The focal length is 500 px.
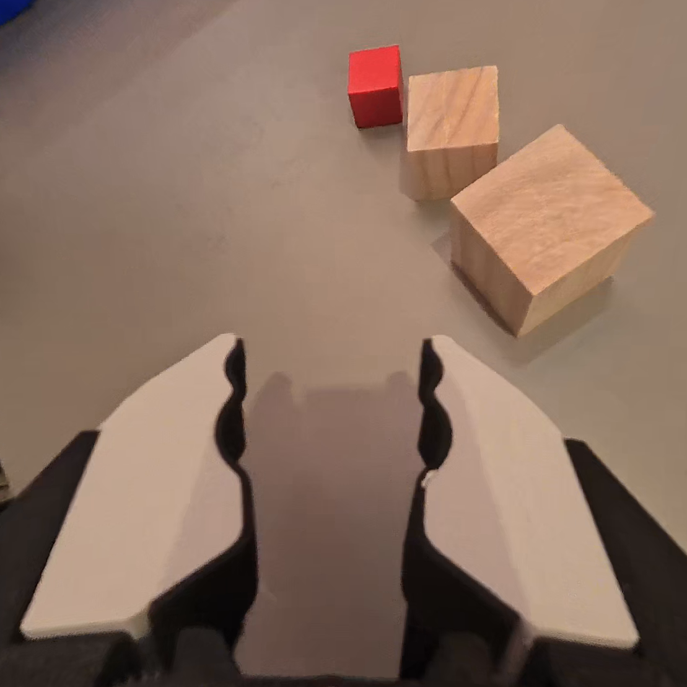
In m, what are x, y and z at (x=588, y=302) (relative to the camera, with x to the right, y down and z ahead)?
(0.109, -0.017, 0.226)

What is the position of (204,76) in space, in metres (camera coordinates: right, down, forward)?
(-0.084, -0.160, 0.314)

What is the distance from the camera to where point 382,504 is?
0.22 m

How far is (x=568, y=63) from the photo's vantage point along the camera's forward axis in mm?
264

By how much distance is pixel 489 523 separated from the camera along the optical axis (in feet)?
0.24

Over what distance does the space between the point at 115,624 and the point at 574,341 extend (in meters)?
0.21

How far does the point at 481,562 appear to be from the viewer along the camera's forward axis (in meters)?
0.07

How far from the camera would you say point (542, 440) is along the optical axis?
0.09 m

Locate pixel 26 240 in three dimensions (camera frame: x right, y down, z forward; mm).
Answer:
(-193, -61, 306)

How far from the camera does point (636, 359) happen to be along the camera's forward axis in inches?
8.46

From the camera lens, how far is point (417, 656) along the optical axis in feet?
0.64

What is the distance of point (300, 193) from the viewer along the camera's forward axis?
275 mm

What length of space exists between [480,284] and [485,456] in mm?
152

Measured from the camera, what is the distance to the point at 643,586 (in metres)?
0.07
